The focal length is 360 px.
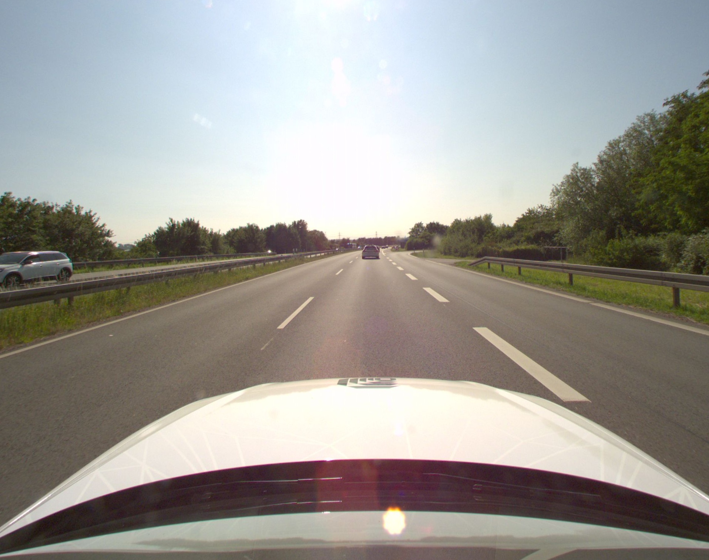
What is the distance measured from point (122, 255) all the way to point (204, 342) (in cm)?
3650

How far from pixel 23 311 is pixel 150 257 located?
38084mm

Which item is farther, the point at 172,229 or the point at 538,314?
the point at 172,229

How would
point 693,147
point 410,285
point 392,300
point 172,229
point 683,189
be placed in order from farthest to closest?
point 172,229, point 693,147, point 683,189, point 410,285, point 392,300

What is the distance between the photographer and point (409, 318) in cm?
747

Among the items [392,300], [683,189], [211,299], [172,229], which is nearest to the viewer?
[392,300]

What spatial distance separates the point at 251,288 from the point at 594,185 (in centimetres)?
3191

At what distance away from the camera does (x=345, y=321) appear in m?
7.23

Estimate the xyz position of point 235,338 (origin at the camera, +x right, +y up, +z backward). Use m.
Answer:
(-1.97, -0.93, -6.10)

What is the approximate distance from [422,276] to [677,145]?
16.9m

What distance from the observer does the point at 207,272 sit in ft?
48.4

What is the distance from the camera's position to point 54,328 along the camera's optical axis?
7197 millimetres

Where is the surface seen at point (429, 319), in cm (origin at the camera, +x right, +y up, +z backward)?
(152, -76, -736)

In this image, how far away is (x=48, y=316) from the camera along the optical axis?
24.4 feet

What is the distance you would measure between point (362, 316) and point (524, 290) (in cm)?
635

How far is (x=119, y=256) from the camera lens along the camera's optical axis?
3608 cm

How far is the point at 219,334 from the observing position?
6450mm

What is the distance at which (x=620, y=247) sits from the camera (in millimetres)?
21528

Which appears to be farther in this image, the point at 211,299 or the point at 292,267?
the point at 292,267

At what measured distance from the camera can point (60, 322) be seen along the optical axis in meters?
7.45

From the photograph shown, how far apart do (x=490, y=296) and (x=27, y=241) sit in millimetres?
31469

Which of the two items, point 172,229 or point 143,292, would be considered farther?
point 172,229

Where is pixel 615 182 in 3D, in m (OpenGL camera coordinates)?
(21.52, 7.90, -28.49)
